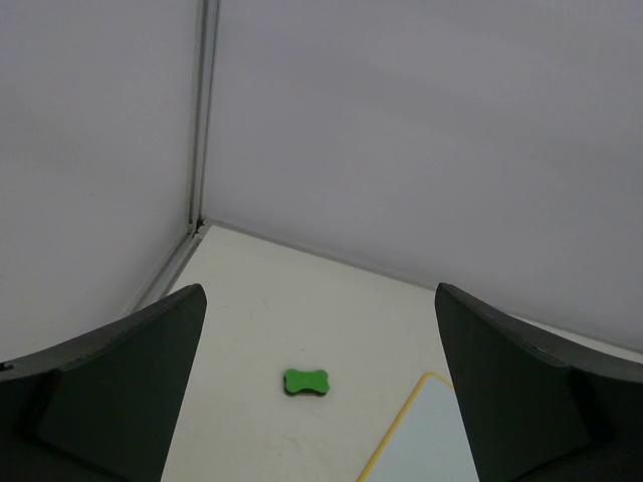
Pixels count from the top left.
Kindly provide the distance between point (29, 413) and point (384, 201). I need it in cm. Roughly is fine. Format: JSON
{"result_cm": 78}

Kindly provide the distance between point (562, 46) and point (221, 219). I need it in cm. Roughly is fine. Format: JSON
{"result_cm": 72}

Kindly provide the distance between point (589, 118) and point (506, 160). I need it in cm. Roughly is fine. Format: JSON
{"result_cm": 14}

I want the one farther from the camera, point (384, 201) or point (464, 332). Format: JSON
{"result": "point (384, 201)"}

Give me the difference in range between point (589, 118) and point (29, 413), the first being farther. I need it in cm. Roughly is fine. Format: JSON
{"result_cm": 59}

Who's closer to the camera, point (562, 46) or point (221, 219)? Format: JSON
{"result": "point (562, 46)"}

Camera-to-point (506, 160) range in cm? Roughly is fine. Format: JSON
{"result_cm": 72}

